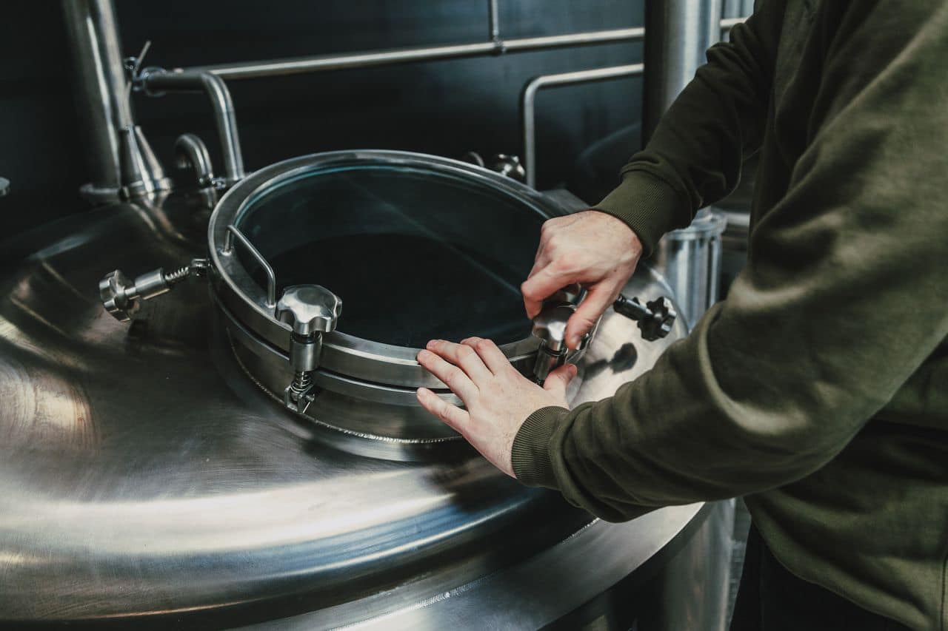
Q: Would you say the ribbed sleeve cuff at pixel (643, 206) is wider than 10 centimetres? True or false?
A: false
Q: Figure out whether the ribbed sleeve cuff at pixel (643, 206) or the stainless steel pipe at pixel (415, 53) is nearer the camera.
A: the ribbed sleeve cuff
